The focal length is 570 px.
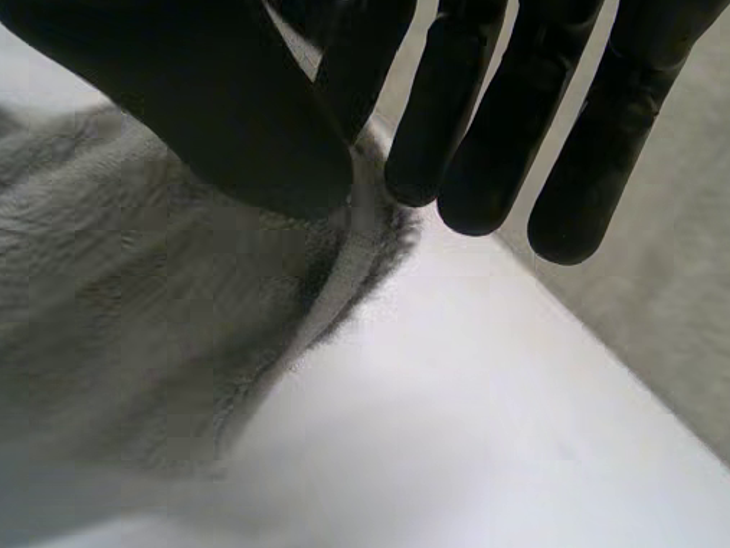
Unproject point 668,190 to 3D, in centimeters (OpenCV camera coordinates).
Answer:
(33.5, -9.2, 60.4)

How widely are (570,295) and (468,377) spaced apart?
29.9 cm

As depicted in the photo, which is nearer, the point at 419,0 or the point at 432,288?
the point at 432,288

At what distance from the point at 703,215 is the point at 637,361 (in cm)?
17.8

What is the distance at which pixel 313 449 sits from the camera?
0.310 m

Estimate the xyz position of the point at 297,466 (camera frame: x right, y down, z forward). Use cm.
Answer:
(-3.4, 9.9, 29.8)

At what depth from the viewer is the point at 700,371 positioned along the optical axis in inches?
23.21

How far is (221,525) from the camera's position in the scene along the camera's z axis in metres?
0.255

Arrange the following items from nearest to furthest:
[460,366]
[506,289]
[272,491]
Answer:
[272,491] → [460,366] → [506,289]

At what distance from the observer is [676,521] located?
0.437 meters

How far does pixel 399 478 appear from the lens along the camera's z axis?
324 millimetres

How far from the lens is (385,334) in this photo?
0.429m

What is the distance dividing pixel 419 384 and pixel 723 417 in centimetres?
38.3

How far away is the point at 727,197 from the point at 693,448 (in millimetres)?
260

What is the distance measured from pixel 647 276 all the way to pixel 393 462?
1.416 ft

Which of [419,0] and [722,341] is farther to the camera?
[419,0]

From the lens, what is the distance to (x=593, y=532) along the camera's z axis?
14.68 inches

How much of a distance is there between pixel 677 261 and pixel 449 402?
35.8 cm

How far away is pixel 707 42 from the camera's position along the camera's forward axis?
0.571 m

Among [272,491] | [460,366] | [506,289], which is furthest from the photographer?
[506,289]

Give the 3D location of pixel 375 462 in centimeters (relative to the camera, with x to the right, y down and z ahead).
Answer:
(0.6, 10.6, 32.4)

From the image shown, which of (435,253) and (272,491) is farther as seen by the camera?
(435,253)

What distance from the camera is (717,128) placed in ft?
1.867
